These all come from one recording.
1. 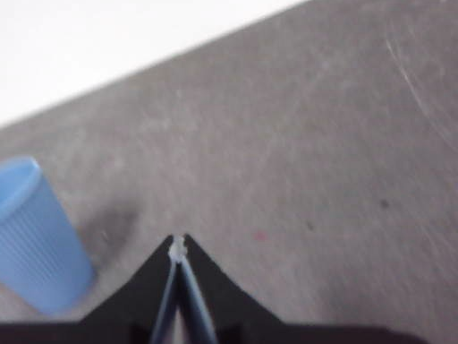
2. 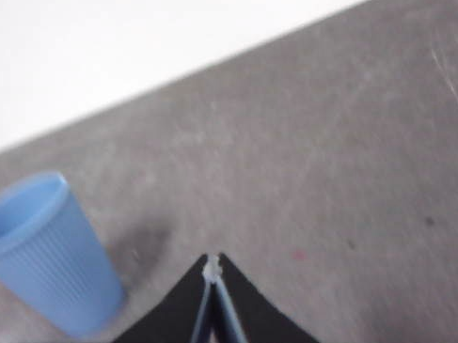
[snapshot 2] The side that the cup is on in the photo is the left.
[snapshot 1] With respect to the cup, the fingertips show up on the right side of the frame.
